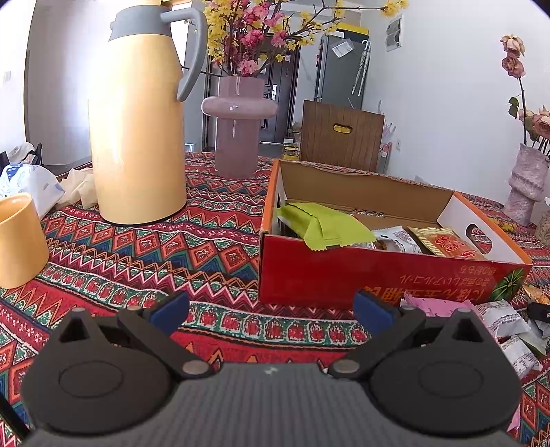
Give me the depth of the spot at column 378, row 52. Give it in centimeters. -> 205.4 cm
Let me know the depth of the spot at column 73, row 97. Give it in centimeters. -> 216.8 cm
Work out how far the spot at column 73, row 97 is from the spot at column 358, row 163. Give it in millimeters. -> 3347 mm
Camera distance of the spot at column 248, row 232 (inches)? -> 12.5 in
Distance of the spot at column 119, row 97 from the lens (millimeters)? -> 230 mm
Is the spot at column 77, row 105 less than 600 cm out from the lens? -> yep
